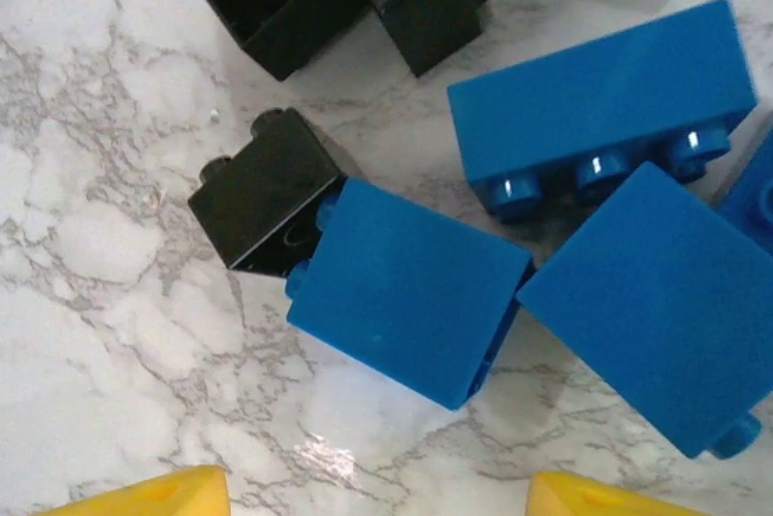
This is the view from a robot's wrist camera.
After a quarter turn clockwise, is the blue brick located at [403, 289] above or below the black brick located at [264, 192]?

Below.

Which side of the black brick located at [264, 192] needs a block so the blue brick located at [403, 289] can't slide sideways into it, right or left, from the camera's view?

Right.

